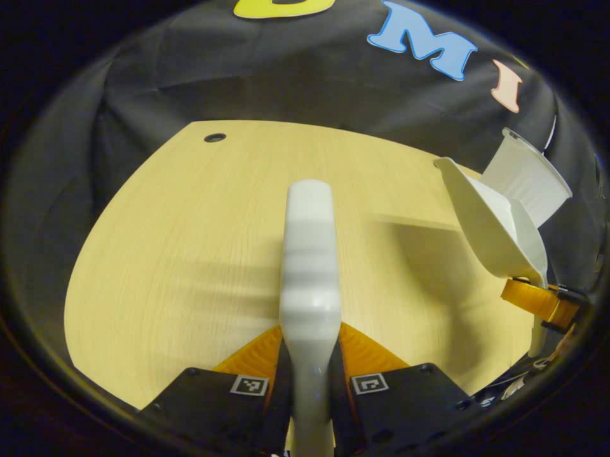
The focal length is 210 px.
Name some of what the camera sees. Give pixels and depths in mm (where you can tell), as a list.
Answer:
- bin (528, 184)
- dustpan (492, 225)
- small white broom (310, 253): 125 mm
- wooden table (168, 241): 248 mm

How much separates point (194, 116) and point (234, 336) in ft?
2.402

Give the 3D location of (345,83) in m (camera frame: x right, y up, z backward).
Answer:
(0.125, 0.515, -0.471)

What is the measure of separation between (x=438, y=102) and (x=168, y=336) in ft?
3.202

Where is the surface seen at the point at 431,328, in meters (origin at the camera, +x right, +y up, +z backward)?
(0.173, -0.155, -0.206)

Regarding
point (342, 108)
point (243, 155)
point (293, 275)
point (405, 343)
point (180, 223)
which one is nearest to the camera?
point (293, 275)

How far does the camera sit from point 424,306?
229 mm

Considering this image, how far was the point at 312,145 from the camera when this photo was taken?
0.459m

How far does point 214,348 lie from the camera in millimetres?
171

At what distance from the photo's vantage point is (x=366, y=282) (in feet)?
0.808

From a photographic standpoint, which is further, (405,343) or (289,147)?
(289,147)

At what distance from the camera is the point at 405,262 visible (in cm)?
27.3

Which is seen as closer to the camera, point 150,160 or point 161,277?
point 161,277

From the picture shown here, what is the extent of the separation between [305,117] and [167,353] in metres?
0.732

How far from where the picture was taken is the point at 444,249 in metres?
0.300

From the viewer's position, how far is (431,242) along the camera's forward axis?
30.5 cm

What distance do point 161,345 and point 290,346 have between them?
0.185m

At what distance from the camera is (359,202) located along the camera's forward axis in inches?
13.48
